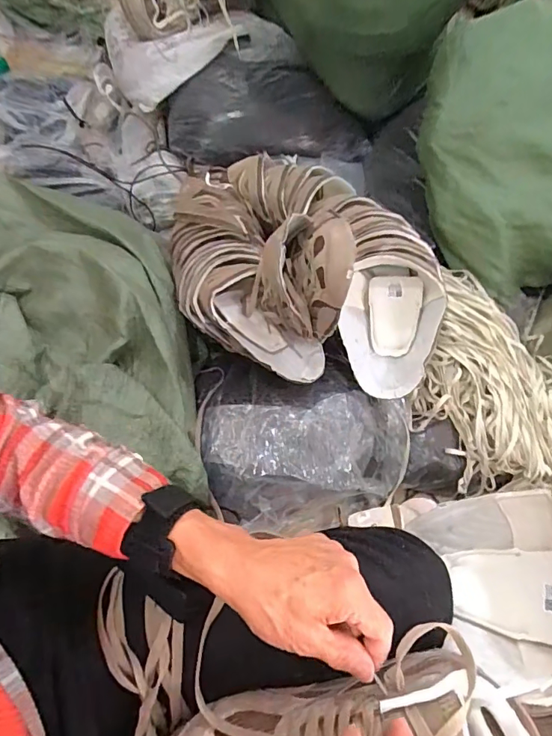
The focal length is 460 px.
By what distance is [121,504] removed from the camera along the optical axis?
11.54 inches

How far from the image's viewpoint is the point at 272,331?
74.9 centimetres

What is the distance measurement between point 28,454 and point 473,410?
684 millimetres

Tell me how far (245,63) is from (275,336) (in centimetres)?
72.7

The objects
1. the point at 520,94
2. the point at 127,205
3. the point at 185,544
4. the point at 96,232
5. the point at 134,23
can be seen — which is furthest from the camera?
the point at 134,23

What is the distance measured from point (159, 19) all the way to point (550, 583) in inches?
50.73

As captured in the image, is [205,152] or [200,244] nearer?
[200,244]

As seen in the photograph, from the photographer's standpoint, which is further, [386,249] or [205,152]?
[205,152]

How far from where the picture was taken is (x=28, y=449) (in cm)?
30.5

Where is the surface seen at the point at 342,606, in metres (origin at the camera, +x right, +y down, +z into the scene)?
(0.040, 0.144, 0.266)

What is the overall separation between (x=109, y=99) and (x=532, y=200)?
1005 millimetres

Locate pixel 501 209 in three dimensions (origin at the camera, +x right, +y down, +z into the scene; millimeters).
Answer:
(408, -285, 822)

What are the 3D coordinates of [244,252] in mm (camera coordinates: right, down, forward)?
(-48, -186, 771)

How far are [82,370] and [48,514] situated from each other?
0.39 meters

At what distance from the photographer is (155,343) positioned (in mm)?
709

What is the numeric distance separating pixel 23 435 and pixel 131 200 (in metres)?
0.87

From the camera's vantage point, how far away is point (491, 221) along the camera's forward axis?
799mm

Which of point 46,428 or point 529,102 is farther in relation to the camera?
point 529,102

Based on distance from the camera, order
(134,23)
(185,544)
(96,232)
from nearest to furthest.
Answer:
(185,544) < (96,232) < (134,23)

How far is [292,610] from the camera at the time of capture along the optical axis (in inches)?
10.49

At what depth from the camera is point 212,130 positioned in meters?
1.11

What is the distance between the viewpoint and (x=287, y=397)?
72.6cm

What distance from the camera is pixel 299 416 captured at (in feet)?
2.31
